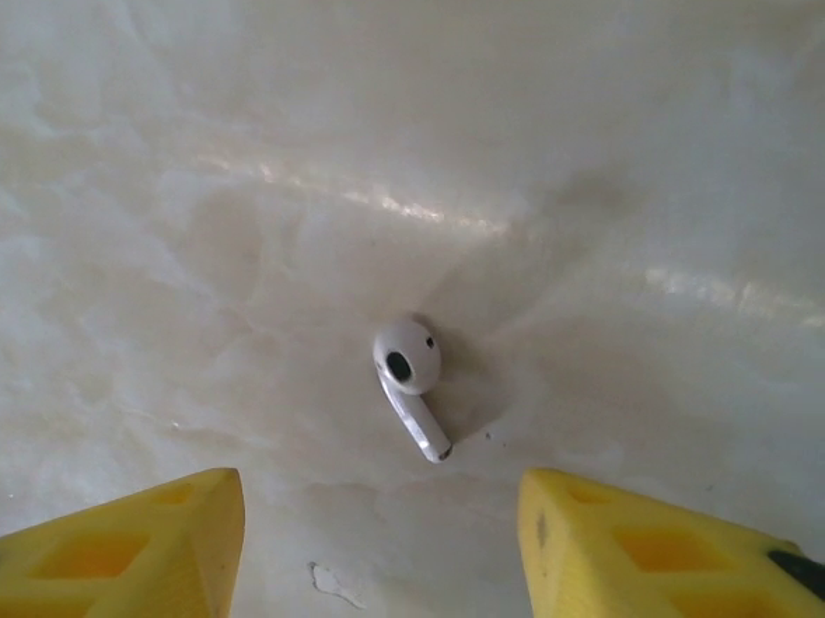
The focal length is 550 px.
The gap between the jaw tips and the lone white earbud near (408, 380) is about 2.4 centimeters.
